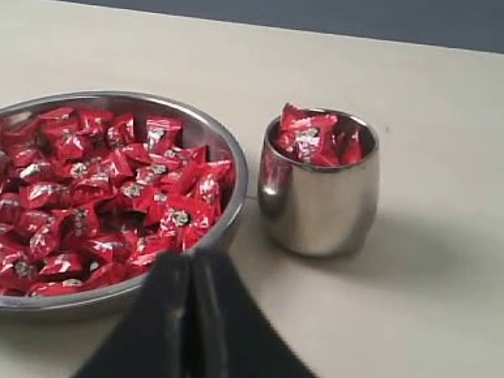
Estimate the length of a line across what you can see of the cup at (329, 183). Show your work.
Real size: about 7.0 cm
Opposite edges: (259, 178), (378, 188)
Size in the image = sqrt((378 - 259)^2 + (188 - 178)^2) = 119 px
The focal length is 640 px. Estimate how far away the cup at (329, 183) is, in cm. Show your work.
Distance = focal length * real size / size in the image = 640 * 7.0 / 119 = 37.6 cm
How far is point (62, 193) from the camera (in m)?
0.45
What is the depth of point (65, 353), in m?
0.35
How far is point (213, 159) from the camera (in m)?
0.47
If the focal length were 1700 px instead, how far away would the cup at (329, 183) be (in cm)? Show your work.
Distance = focal length * real size / size in the image = 1700 * 7.0 / 119 = 100.0 cm
